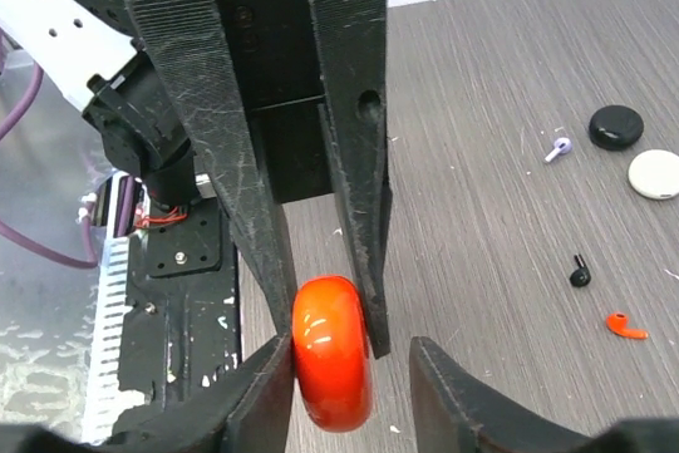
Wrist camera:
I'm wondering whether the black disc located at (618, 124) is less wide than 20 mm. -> no
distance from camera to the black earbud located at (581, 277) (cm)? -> 40.7 cm
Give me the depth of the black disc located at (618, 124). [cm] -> 46.5 cm
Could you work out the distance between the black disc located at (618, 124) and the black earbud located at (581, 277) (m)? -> 0.169 m
